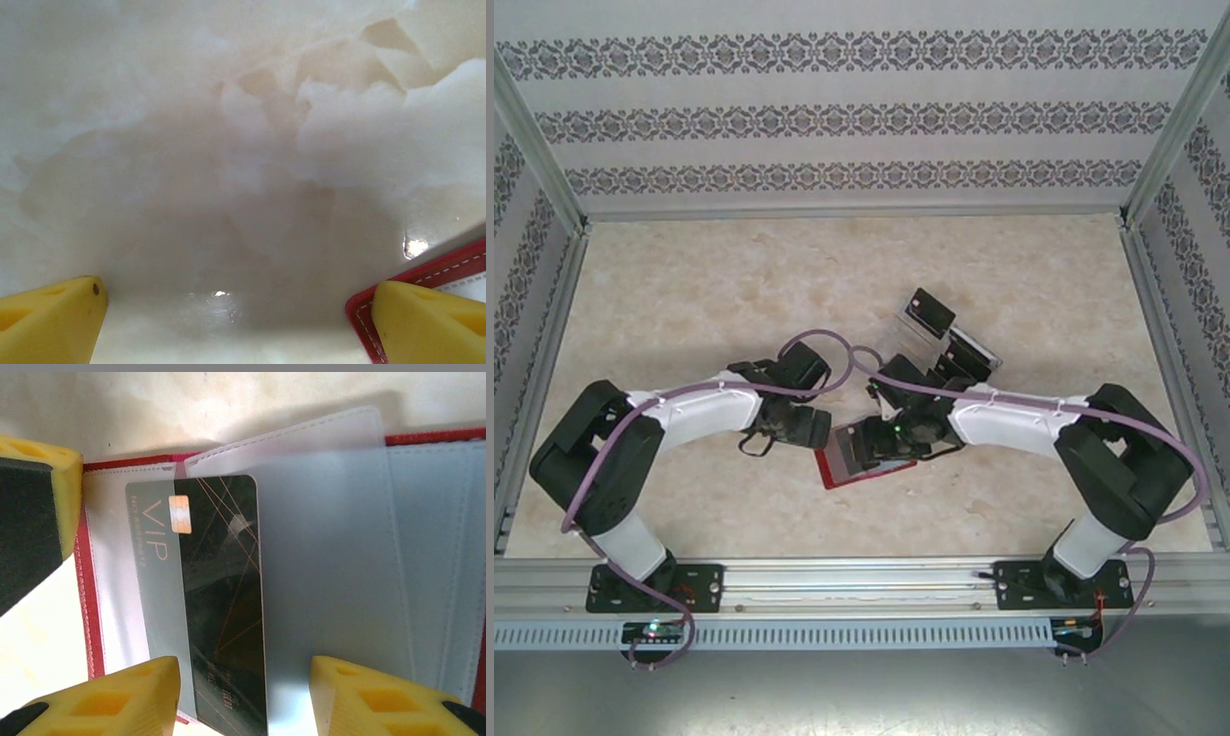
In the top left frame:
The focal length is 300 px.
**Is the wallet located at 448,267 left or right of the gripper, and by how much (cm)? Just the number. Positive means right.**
+6.4

